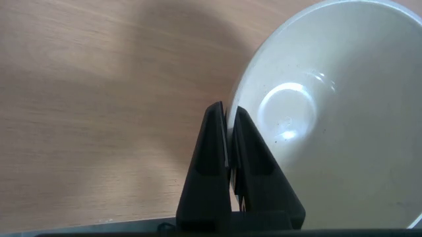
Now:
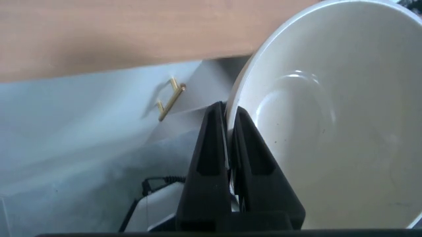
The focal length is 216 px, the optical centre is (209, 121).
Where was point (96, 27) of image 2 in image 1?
[175, 177]
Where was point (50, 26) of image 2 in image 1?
[117, 175]
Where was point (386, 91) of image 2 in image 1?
out of view
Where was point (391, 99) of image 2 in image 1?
out of view
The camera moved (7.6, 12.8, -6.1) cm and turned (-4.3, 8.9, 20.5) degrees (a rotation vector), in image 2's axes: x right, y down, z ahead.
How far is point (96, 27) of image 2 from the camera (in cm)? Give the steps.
In image 1: (175, 177)
Lens distortion: small
With the camera's turn undone = (175, 177) rotated by (4.3, -8.9, -20.5) degrees = (161, 176)
Shift in y = 176 - 27 = 149 px
Pixels from centre = 176 - 121 = 55 px
Depth = (focal length · move down - pixels from centre · move ahead) / shift = (216 · 12.8 - 55 · (-6.1)) / 149 = (2764.8 - (-335.5)) / 149 = 3100.3 / 149 = 20.8 cm
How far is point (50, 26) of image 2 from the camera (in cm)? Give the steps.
In image 1: (117, 175)
Lens distortion: small
With the camera's turn undone = (117, 175) rotated by (4.3, -8.9, -20.5) degrees = (102, 198)
Shift in y = 198 - 26 = 172 px
Pixels from centre = 198 - 121 = 77 px
Depth = (focal length · move down - pixels from centre · move ahead) / shift = (216 · 12.8 - 77 · (-6.1)) / 172 = (2764.8 - (-469.7)) / 172 = 3234.5 / 172 = 18.8 cm
